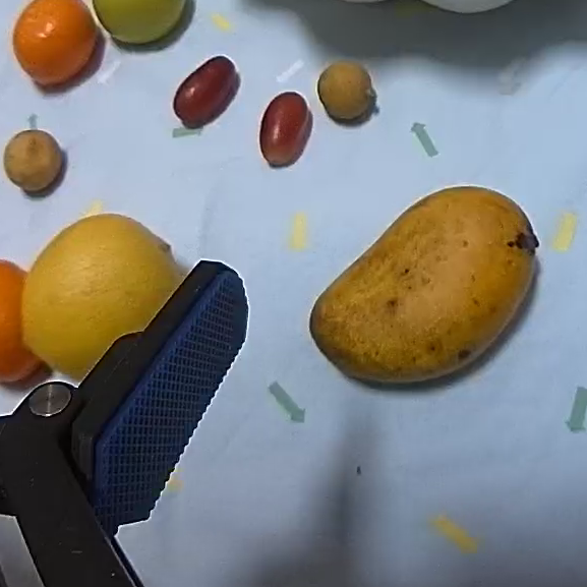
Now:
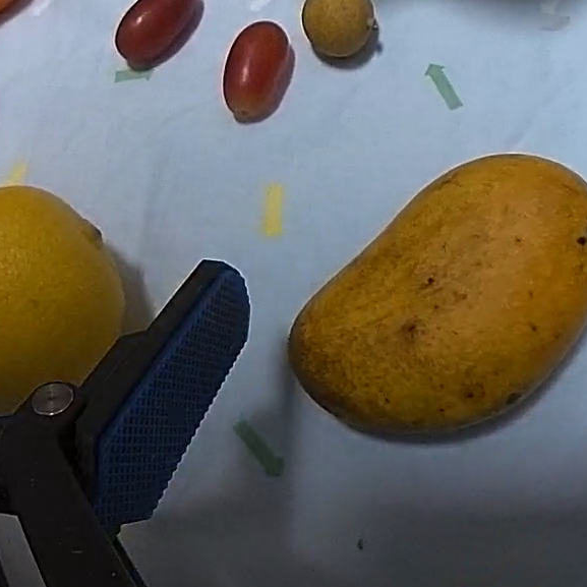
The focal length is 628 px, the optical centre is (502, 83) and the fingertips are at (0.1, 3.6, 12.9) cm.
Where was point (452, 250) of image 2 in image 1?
[421, 250]
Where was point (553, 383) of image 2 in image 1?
[499, 350]
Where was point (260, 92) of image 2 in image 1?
[288, 145]
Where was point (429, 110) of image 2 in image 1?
[413, 157]
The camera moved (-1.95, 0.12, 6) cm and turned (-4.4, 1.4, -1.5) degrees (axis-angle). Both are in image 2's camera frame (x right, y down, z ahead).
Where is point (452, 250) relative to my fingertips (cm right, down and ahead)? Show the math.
Match in image 1: (421, 250)
Lens distortion: small
With the camera's turn undone = (421, 250) rotated by (4.4, -1.4, 1.5) degrees = (403, 197)
Disparity in y = 197 - 250 = -53 px
Pixels from centre = 197 - 83 = 114 px
Depth = (focal length * move down - pixels from centre * move ahead) / disparity = (628 * 0.12 - 114 * 6) / (-53) = (75.36 - 684) / (-53) = -608.64 / (-53) = 11.5 cm
Right of the camera = (x - centre x) * depth / focal length = (452 - 502) * 11.5 / 628 = -0.9 cm
Down from the camera = (y - centre y) * depth / focal length = (250 - 83) * 11.5 / 628 = 3.1 cm
Offset = (right, down, depth) - fingertips = (-0.9, 3.1, 11.5) - (0.1, 3.6, 12.9) = (-1.0, -0.5, -1.4) cm
Between the fingers? yes
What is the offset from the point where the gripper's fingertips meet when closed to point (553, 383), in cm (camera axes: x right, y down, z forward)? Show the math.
Match in image 1: (499, 350)
Lens distortion: noticeable, but triangulation still works here
With the camera's turn undone = (499, 350) rotated by (4.4, -1.4, 1.5) degrees = (478, 295)
Disparity in y = 295 - 383 = -88 px
Pixels from centre = 295 - 83 = 212 px
Depth = (focal length * move down - pixels from centre * move ahead) / disparity = (628 * 0.12 - 212 * 6) / (-88) = (75.36 - 1272) / (-88) = -1196.64 / (-88) = 13.6 cm
Right of the camera ~ 1.2 cm
Down from the camera ~ 7.1 cm
Offset = (right, down, depth) - fingertips = (1.2, 7.1, 13.6) - (0.1, 3.6, 12.9) = (1.1, 3.5, 0.7) cm
Between the fingers? no
